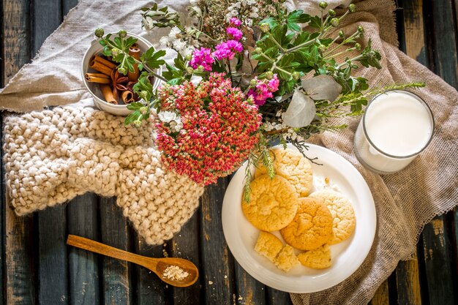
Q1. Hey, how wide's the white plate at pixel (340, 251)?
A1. 189 millimeters

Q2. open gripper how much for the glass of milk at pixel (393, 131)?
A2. 88 millimeters

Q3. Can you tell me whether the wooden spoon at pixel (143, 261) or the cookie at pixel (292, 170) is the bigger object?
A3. the wooden spoon

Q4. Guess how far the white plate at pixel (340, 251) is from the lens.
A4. 941 millimeters

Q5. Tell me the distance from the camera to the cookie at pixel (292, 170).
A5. 927 millimeters

